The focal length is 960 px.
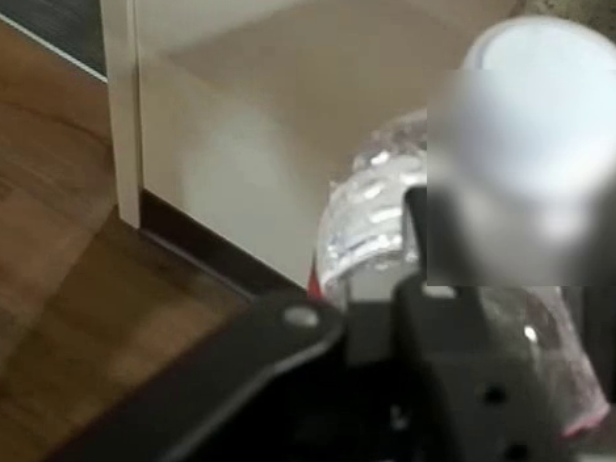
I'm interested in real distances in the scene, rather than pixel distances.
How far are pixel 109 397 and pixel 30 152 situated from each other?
38.0cm

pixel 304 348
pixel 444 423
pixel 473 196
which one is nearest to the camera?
pixel 444 423

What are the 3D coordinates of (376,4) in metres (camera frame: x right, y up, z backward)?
(0.055, 0.182, -0.760)

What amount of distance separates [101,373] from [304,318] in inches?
47.27

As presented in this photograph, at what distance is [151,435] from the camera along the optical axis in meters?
0.101

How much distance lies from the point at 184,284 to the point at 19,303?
217mm

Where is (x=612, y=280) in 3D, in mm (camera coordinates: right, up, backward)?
(44, -7, -139)

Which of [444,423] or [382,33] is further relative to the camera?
[382,33]

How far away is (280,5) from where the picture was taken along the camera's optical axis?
0.830 m

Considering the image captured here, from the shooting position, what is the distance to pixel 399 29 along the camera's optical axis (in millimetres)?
766

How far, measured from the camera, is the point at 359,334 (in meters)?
0.128

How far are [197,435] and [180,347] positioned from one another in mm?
1224

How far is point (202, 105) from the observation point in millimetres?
1034

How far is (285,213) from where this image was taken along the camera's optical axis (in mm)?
1116

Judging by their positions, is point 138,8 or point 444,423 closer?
point 444,423

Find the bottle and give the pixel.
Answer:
[371,221]

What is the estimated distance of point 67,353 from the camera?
128.1 centimetres

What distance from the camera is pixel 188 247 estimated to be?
4.375ft
